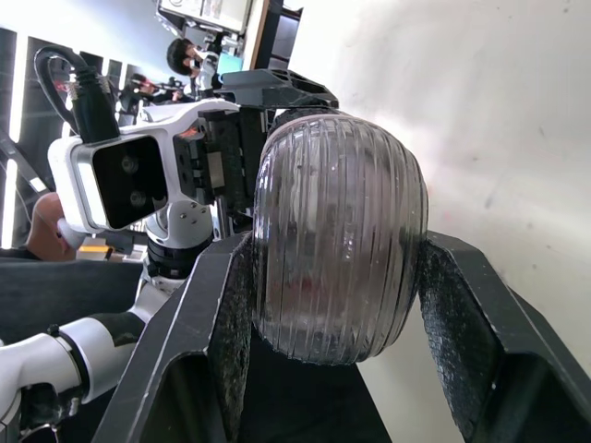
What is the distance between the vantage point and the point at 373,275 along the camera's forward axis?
0.09m

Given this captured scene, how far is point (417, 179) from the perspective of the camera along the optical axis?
90 millimetres

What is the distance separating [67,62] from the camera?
0.18 metres

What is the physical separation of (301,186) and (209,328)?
39 millimetres

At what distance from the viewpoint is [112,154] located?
174 mm

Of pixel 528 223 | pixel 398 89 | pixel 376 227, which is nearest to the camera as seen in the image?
pixel 376 227

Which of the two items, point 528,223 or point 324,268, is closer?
point 324,268

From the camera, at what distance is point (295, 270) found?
8.6 cm

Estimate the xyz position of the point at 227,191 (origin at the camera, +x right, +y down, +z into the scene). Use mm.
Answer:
(-39, -17, 208)

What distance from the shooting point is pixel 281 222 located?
0.09m

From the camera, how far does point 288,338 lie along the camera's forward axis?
90 millimetres

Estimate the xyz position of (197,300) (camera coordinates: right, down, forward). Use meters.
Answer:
(-0.018, 0.015, 0.066)

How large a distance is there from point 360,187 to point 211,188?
0.14 meters

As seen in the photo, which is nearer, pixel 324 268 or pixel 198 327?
pixel 198 327

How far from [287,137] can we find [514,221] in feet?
0.39

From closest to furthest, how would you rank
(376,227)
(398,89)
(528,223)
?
(376,227) → (528,223) → (398,89)

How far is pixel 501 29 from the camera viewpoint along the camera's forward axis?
0.591 ft

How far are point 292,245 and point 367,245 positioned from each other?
0.02 meters

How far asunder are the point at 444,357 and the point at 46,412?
307 mm

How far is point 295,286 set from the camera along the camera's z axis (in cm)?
8.7

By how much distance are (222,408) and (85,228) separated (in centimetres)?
15.4

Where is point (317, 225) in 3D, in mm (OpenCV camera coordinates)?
(5, 1, 84)

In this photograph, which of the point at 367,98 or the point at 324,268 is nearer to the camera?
the point at 324,268
